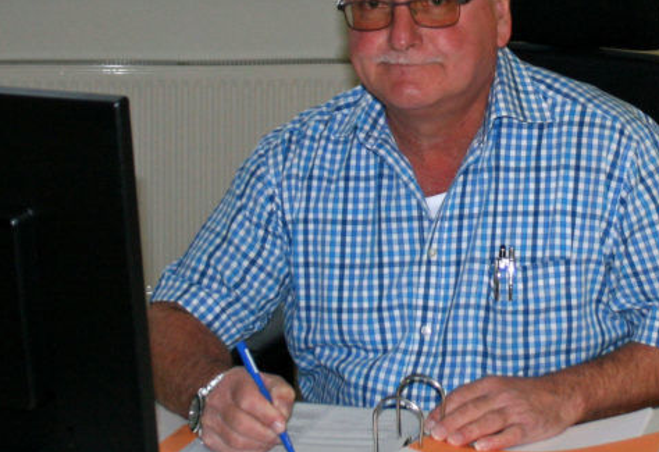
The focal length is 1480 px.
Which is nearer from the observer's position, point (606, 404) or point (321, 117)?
point (606, 404)

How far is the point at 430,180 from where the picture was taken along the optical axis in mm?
1934

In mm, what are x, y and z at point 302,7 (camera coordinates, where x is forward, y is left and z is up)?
(3929, 72, 578)

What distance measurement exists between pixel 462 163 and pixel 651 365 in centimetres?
34

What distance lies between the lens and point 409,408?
5.17ft

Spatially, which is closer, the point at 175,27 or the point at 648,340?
the point at 648,340

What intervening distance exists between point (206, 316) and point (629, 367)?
0.53 m

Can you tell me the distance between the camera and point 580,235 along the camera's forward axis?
6.06 ft

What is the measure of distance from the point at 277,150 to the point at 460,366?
0.38 m

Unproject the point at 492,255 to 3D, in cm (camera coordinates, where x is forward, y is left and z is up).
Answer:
(186, -20, -4)

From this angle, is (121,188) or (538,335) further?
(538,335)

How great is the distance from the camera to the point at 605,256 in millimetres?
1857

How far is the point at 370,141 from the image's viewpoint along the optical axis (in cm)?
193

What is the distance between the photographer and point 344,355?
6.31ft

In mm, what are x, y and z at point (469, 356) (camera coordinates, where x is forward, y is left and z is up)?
(1863, -172, -162)

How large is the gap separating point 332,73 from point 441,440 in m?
2.57

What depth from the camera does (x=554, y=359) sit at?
1.88 metres

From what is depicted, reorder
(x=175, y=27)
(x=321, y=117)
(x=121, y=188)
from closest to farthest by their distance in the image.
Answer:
(x=121, y=188)
(x=321, y=117)
(x=175, y=27)

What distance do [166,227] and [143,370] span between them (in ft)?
9.36

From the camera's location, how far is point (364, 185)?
6.33 feet

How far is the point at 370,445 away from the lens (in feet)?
4.87

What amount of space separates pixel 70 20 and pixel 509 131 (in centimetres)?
217

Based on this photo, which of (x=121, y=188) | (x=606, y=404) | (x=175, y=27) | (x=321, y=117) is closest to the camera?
(x=121, y=188)
